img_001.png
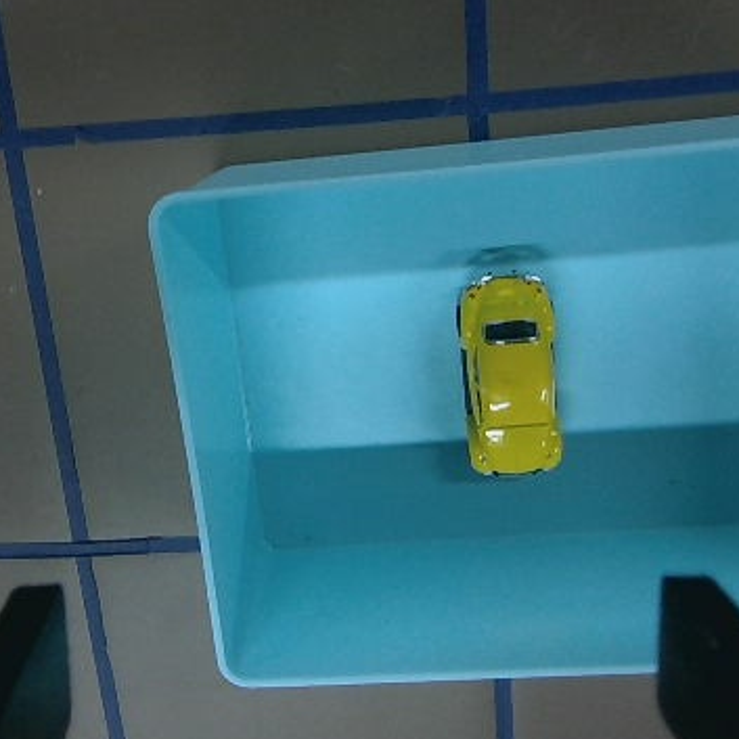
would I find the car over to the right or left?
Right.
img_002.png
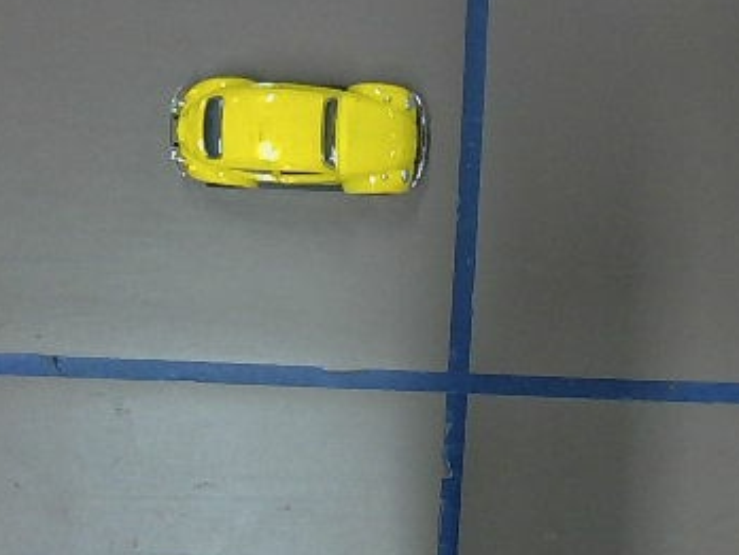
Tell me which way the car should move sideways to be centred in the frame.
Right.
